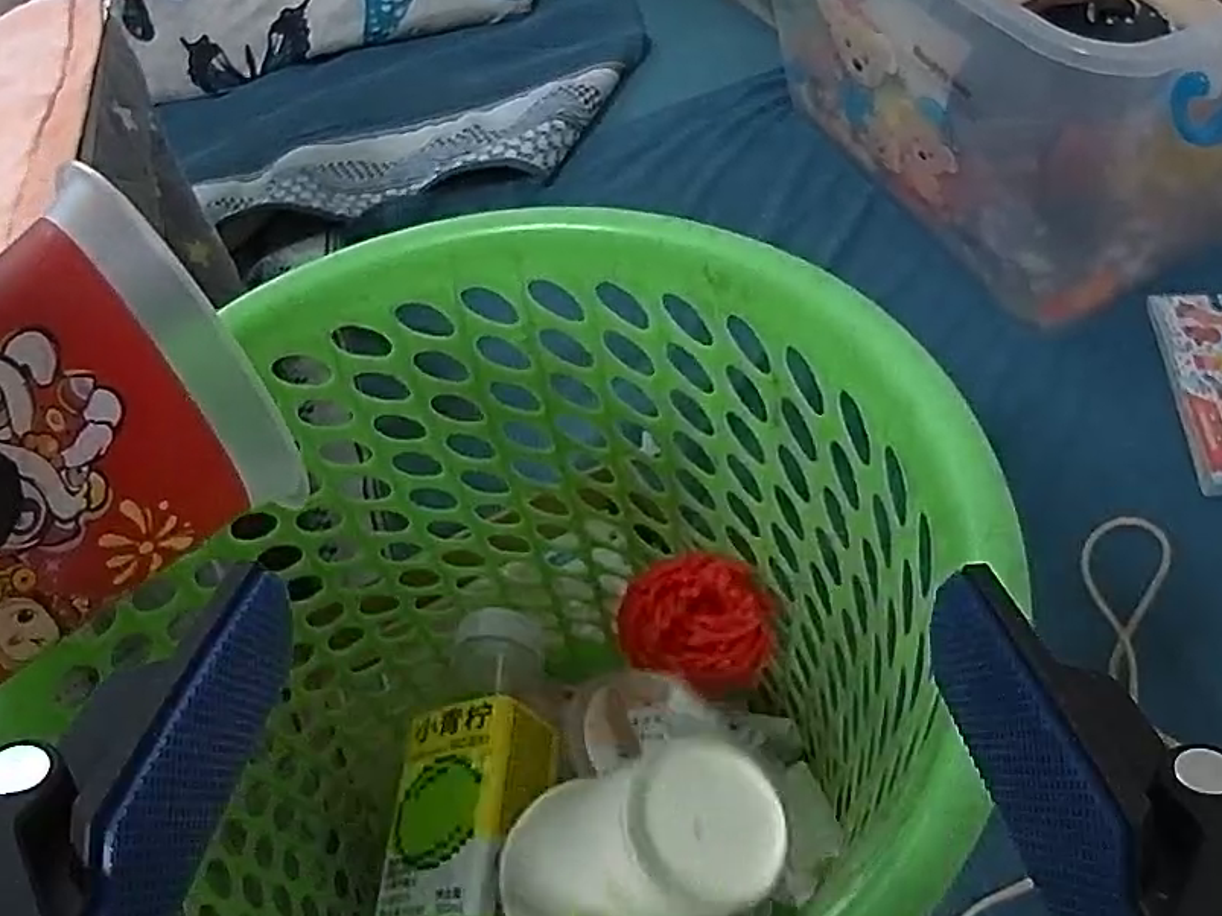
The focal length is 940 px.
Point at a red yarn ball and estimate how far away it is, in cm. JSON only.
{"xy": [697, 621], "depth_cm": 32.4}
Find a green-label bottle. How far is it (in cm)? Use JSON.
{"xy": [467, 787], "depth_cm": 30.9}
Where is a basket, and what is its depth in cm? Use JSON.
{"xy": [967, 498], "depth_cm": 20.1}
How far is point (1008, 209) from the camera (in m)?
0.57
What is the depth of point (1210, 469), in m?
0.50
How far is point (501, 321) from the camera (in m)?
0.32
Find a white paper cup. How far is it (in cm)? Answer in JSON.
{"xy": [650, 863], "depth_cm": 22.5}
